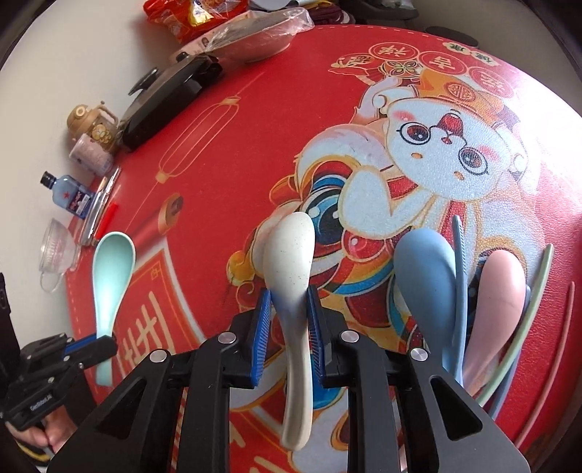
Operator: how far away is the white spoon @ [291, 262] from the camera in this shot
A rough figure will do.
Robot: approximately 118mm
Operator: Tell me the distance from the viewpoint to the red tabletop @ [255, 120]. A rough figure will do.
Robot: approximately 219mm
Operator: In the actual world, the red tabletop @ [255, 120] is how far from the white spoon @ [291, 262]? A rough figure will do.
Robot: approximately 179mm
